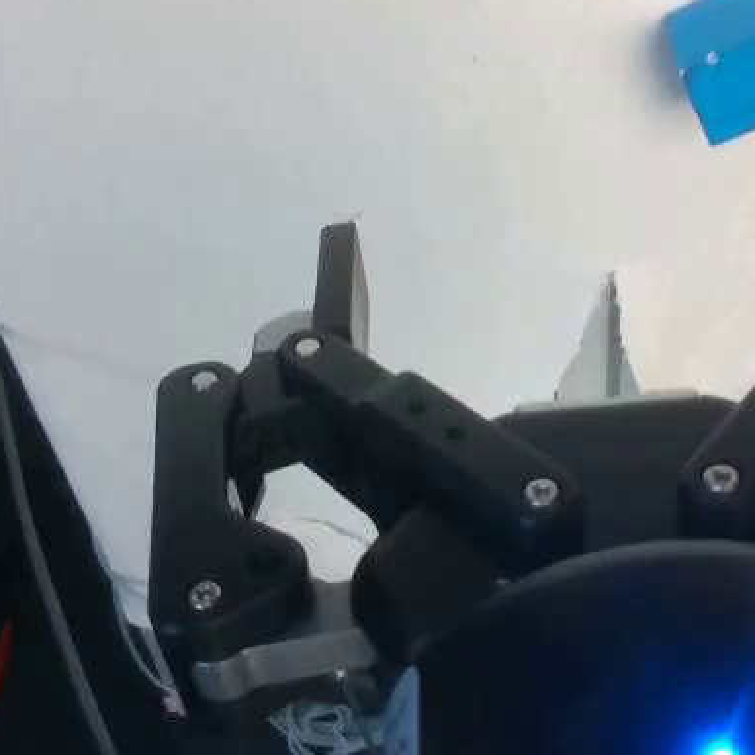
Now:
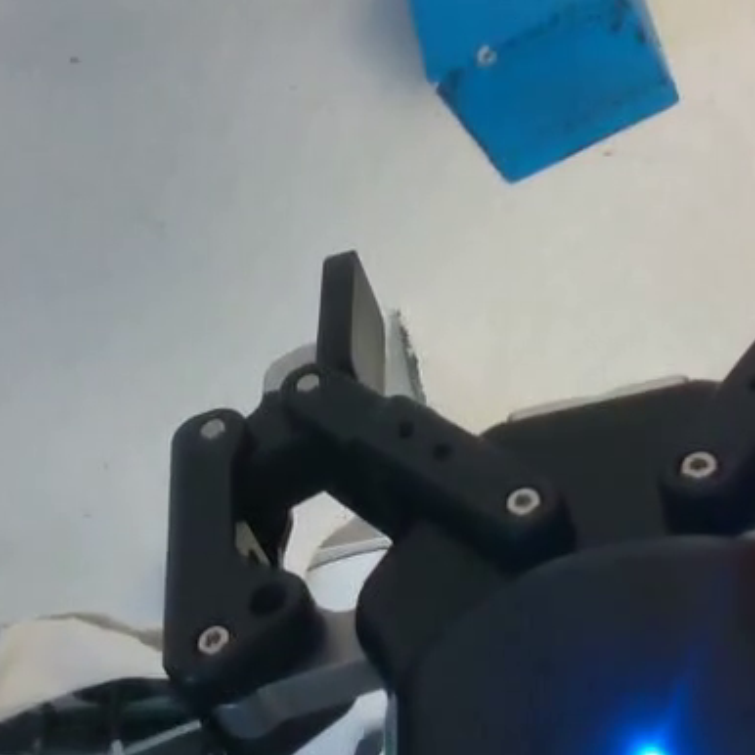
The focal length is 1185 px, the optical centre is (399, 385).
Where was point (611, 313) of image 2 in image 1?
[754, 306]
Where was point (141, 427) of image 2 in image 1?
[424, 344]
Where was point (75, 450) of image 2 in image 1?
[376, 356]
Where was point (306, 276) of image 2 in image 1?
[561, 235]
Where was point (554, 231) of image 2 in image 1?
[725, 228]
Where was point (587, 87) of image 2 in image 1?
out of view
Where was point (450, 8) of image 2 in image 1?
[694, 38]
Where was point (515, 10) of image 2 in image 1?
[730, 37]
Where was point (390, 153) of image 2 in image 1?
[633, 149]
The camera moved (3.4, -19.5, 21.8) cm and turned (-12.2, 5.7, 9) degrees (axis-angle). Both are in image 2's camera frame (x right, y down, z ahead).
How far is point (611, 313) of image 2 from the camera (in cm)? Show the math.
In image 1: (754, 306)
Lens distortion: small
Corrected for the turn = (754, 306) rotated by (12.2, -5.7, -9) degrees = (604, 4)
Shift in y = 4 - 313 = -309 px
Pixels from centre = 4 - 385 = -381 px
Depth = (focal length · move down - pixels from centre · move ahead) / shift = (1185 · (-19.5) - (-381) · 21.8) / (-309) = (-23107.5 - (-8305.8)) / (-309) = -14801.7 / (-309) = 47.9 cm
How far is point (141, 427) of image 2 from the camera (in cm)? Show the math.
In image 1: (424, 344)
Lens distortion: small
Corrected for the turn = (424, 344) rotated by (12.2, -5.7, -9) degrees = (278, 92)
Shift in y = 92 - 427 = -335 px
Pixels from centre = 92 - 385 = -293 px
Depth = (focal length · move down - pixels from centre · move ahead) / shift = (1185 · (-19.5) - (-293) · 21.8) / (-335) = (-23107.5 - (-6387.4)) / (-335) = -16720.1 / (-335) = 49.9 cm
